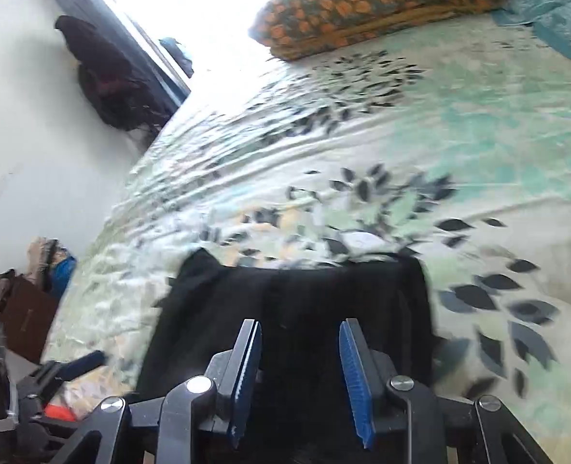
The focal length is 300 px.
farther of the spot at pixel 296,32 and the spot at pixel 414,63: The spot at pixel 296,32
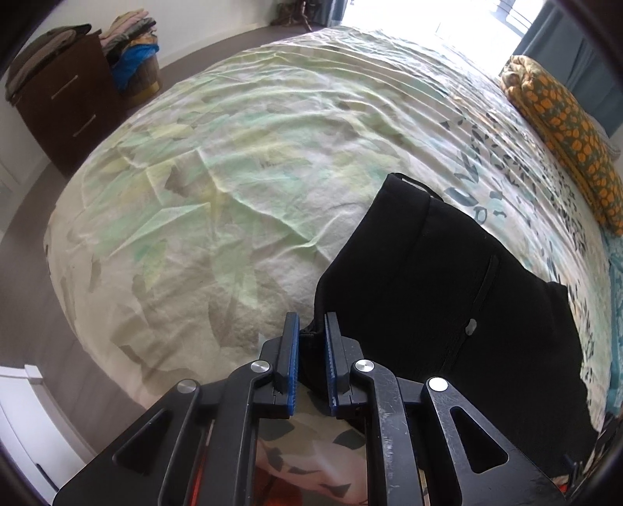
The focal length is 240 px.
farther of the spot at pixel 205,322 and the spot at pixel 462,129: The spot at pixel 462,129
